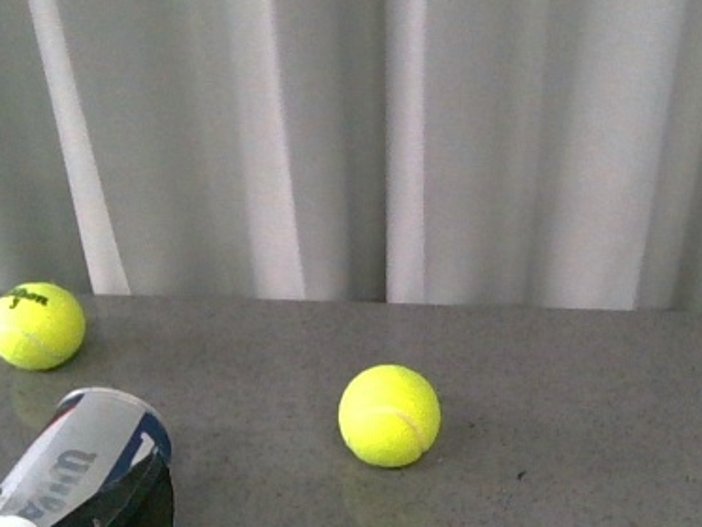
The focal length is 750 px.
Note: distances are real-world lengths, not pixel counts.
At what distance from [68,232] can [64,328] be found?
0.166 metres

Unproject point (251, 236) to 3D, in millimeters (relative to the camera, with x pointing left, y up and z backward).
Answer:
(94, 25, -734)

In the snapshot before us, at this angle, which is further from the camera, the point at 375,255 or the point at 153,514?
the point at 375,255

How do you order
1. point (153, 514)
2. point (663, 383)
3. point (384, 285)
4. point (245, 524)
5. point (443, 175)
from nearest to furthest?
point (153, 514) < point (245, 524) < point (663, 383) < point (443, 175) < point (384, 285)

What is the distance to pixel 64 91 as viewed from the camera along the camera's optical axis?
2.099ft

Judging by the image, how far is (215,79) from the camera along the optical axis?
2.187 ft

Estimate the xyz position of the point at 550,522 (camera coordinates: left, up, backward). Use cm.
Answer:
(-12.7, -16.5, -45.9)

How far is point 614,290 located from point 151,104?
1.495 feet

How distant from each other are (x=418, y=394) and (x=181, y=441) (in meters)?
0.178

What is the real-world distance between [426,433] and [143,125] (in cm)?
37.7

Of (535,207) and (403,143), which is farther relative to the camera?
(535,207)

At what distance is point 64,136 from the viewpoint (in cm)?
66.4

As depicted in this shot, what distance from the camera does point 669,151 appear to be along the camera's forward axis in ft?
2.096

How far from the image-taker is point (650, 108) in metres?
0.597

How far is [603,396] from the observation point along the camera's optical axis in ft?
1.904

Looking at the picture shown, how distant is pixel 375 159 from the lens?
689 millimetres

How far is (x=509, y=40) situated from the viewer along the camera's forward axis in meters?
0.618
